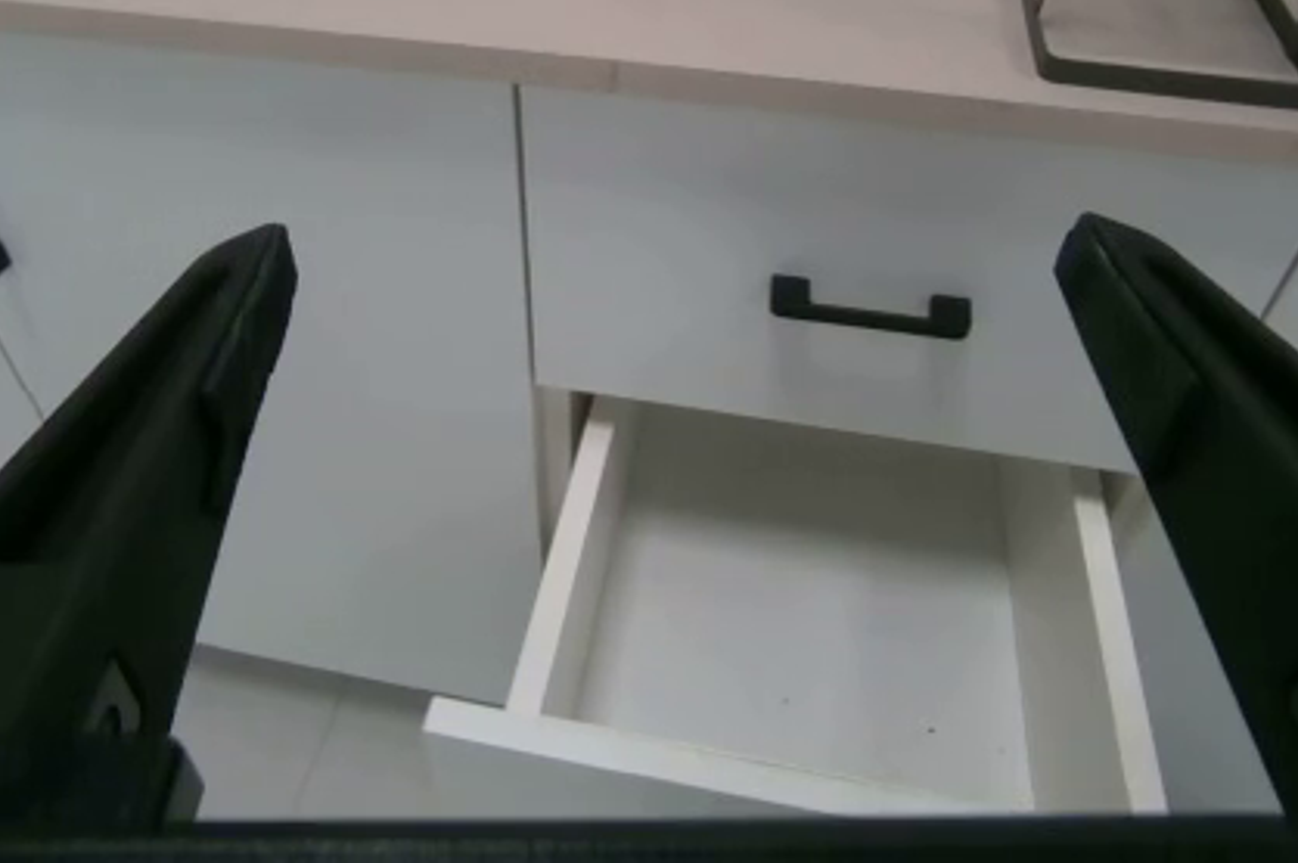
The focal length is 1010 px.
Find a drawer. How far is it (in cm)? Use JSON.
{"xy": [833, 641], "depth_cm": 70.3}
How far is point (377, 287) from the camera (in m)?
0.598
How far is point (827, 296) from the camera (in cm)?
54.5
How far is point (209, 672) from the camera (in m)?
1.025
